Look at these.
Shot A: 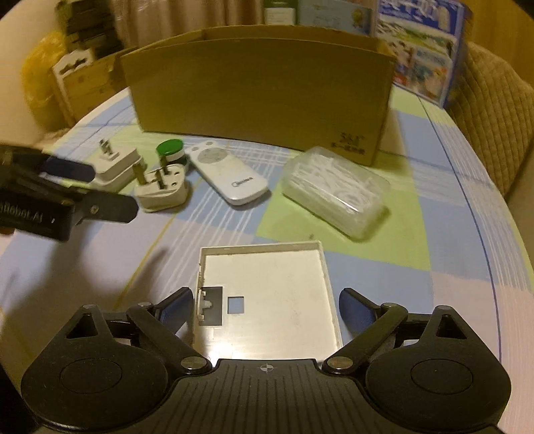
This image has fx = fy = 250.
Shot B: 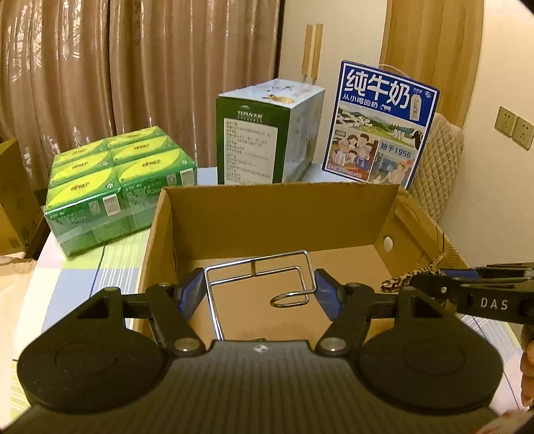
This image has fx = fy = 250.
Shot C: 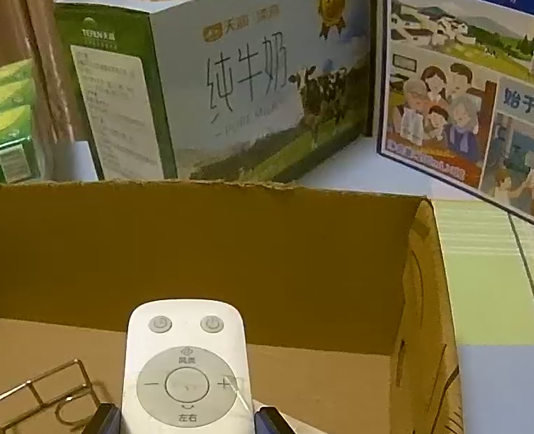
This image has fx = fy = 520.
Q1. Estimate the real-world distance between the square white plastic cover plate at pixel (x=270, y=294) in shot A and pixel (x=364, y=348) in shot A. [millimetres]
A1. Approx. 85 mm.

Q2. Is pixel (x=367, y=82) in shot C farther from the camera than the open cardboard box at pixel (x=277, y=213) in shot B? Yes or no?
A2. Yes.

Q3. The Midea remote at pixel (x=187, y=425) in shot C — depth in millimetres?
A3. Approx. 131 mm.

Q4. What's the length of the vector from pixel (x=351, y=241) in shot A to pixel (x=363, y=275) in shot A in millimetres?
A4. Approx. 31 mm.

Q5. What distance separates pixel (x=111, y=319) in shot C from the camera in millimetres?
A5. Approx. 352 mm.

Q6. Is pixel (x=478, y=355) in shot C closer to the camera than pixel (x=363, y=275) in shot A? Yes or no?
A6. No.

